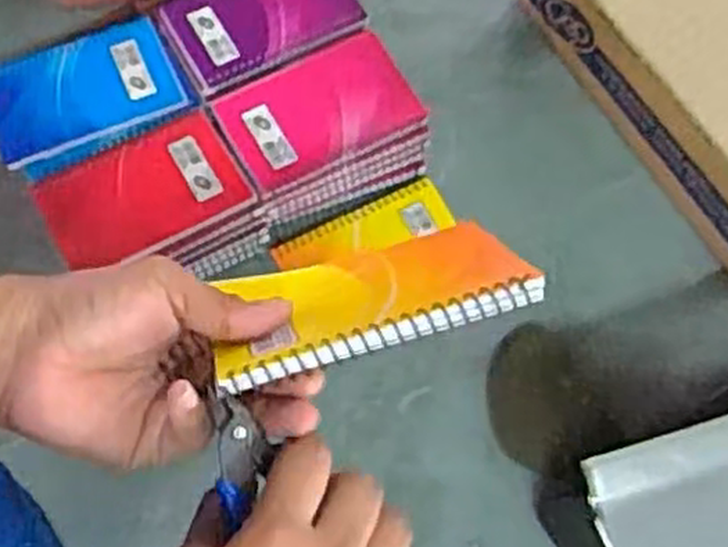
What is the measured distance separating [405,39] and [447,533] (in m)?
0.383

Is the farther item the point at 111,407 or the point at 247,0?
the point at 247,0

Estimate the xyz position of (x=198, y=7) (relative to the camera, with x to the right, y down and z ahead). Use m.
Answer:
(-0.121, -0.194, 0.682)

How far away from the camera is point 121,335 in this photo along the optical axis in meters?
0.364

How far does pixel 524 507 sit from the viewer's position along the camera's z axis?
605 mm

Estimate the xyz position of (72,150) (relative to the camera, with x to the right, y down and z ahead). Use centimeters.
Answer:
(-20.1, -8.5, 63.4)

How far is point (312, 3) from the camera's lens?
697mm

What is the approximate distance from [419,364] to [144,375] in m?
0.285

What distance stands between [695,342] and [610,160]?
145mm

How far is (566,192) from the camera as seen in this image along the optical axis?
27.58 inches

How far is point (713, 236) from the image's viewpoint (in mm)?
677

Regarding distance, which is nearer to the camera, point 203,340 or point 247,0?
point 203,340

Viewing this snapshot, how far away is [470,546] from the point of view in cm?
59.8

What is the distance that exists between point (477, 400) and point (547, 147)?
0.208 metres

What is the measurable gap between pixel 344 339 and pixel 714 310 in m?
0.405

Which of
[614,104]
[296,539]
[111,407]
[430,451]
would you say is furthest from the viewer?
[614,104]

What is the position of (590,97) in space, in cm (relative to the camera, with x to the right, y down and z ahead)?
(16.9, -13.1, 72.2)

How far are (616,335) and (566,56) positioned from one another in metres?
0.218

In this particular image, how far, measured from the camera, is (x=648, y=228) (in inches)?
26.93

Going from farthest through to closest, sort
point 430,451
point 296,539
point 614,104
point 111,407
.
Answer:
point 614,104, point 430,451, point 111,407, point 296,539

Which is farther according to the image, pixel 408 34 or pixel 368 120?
pixel 408 34

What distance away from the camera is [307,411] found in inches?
13.96

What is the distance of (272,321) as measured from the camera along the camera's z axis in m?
0.384
